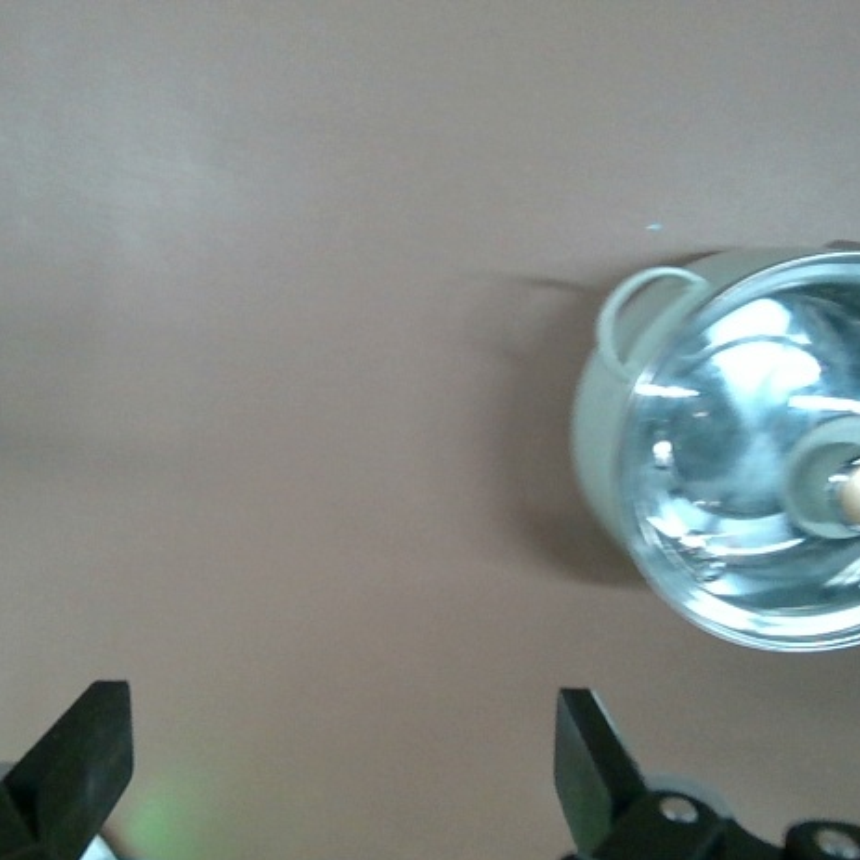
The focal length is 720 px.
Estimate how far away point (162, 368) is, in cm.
56.2
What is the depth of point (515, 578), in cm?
58.9
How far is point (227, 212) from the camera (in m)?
0.533
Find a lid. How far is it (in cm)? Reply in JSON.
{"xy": [799, 465], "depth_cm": 38.2}
